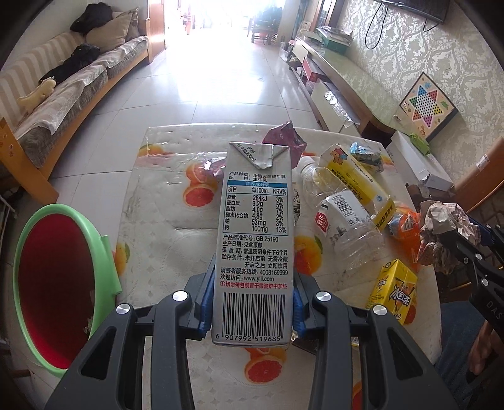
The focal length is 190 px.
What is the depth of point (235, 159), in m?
0.106
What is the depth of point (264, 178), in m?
0.102
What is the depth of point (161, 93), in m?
1.116
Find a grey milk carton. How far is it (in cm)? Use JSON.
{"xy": [254, 240], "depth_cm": 9.1}
